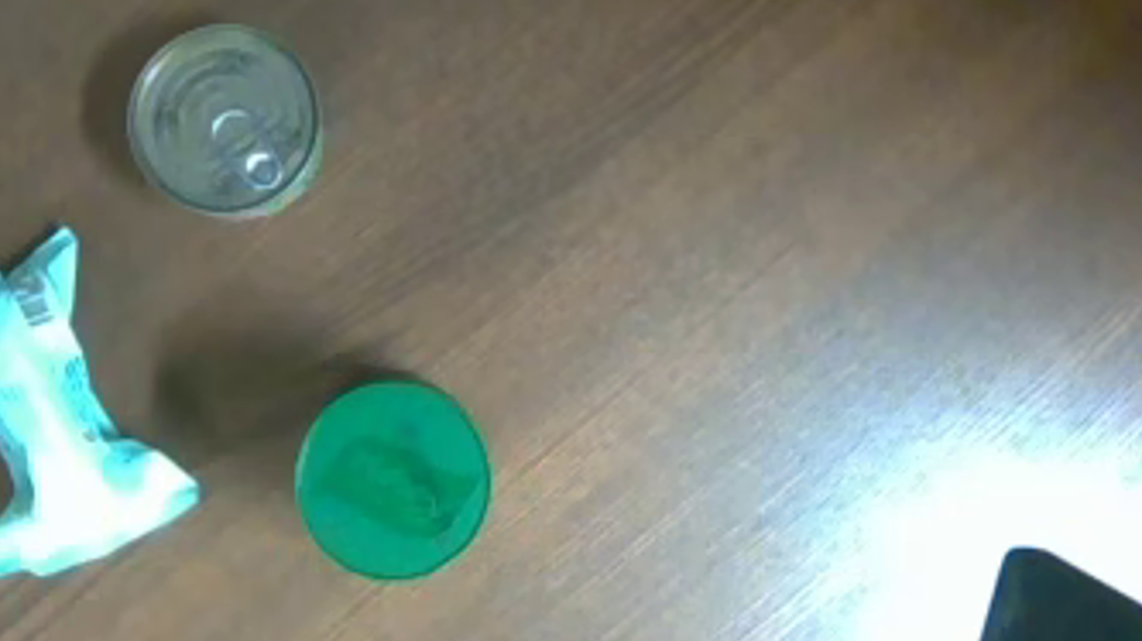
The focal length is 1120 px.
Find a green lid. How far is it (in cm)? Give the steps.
Position in the image: (389, 471)
Endpoints: (392, 382), (392, 577)
Span in pixels = 577 − 382 = 195 px
Physical span ≈ 6.4 cm
Depth = focal length × physical span / span in pixels = 1120 × 6.4 / 195 = 36.8 cm
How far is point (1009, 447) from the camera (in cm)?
45.6
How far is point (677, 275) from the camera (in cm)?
46.4
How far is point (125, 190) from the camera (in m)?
0.466
